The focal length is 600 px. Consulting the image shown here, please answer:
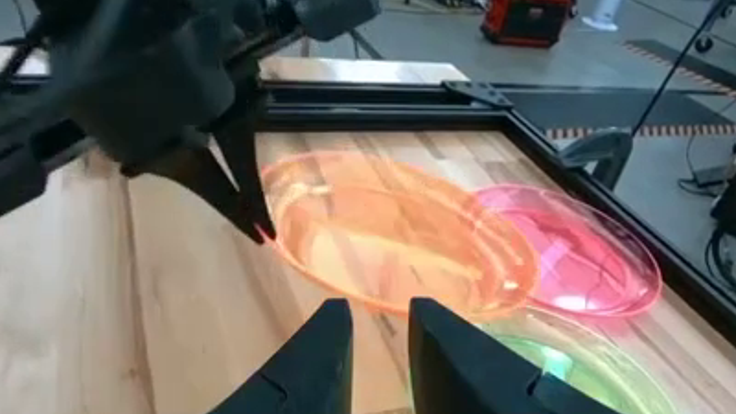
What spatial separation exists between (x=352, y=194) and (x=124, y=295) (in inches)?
8.02

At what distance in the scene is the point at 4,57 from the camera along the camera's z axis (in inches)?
21.76

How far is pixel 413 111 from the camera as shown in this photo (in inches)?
23.78

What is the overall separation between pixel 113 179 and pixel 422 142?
291 mm

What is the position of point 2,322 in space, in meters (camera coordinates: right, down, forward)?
(-0.197, 0.062, 0.307)

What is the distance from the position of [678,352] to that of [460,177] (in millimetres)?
223

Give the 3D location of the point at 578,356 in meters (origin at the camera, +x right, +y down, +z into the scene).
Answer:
(0.134, 0.095, 0.387)

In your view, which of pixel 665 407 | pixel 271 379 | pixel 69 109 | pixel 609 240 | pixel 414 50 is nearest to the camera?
pixel 271 379

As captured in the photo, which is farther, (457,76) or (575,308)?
(457,76)

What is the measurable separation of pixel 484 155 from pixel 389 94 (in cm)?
12.3

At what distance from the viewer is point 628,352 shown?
0.40 meters

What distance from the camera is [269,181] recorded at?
0.48 meters

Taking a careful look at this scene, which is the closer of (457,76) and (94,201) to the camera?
(94,201)

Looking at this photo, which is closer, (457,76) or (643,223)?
(643,223)

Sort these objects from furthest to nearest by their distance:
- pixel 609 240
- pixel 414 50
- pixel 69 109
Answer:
1. pixel 414 50
2. pixel 609 240
3. pixel 69 109

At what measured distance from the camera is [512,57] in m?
3.49

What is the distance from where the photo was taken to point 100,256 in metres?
0.36

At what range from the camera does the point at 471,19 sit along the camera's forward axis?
3.96 meters

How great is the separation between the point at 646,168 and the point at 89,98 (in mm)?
2721

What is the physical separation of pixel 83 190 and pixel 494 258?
304 mm

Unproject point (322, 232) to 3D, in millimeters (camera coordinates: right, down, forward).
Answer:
(-34, 19, 436)

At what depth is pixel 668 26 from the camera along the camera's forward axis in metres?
4.69

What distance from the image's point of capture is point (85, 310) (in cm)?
32.7
